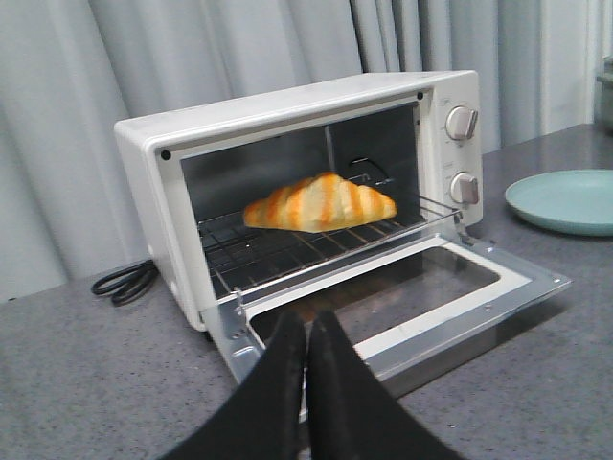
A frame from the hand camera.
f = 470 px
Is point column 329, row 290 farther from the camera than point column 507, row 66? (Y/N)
N
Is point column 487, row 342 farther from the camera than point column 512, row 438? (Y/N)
Y
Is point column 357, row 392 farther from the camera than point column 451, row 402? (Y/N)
N
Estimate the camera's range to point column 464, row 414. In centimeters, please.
33.2
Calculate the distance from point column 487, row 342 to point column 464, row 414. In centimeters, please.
7.7
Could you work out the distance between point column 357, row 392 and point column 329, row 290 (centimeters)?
43.7
